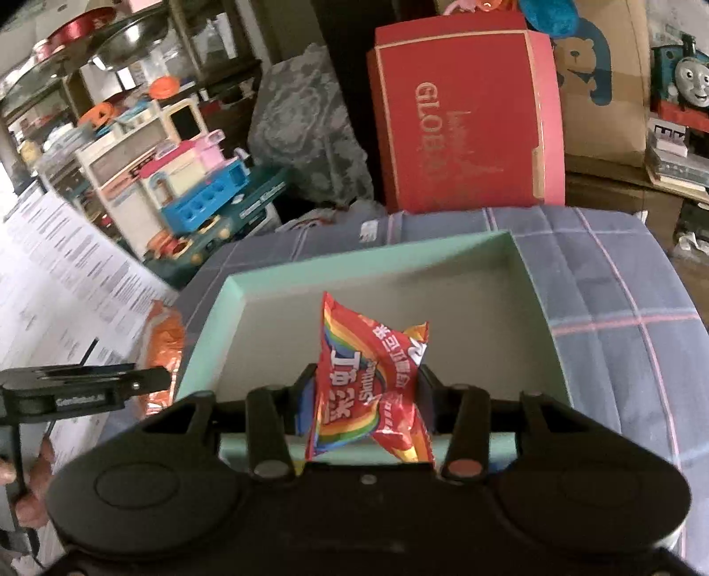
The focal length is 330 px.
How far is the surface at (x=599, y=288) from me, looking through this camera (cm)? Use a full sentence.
The distance between the camera and the surface at (x=599, y=288) comes out to 32.4 cm.
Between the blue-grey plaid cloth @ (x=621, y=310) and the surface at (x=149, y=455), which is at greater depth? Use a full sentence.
Of the blue-grey plaid cloth @ (x=621, y=310) and the surface at (x=149, y=455), the one farther from the camera is the blue-grey plaid cloth @ (x=621, y=310).
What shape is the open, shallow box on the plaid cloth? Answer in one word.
Rectangular
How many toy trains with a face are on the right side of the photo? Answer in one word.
One
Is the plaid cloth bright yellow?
No, the plaid cloth is blue-grey.
